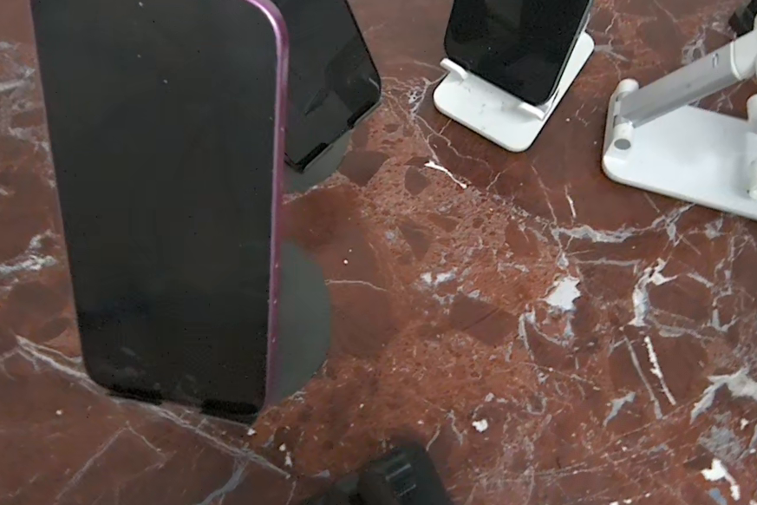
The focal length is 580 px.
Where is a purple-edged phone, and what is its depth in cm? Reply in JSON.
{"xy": [165, 53], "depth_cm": 16.3}
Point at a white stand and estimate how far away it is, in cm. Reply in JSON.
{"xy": [708, 158], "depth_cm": 34.2}
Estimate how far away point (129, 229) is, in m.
0.189
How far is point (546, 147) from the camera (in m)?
0.348
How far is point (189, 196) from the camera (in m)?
0.182
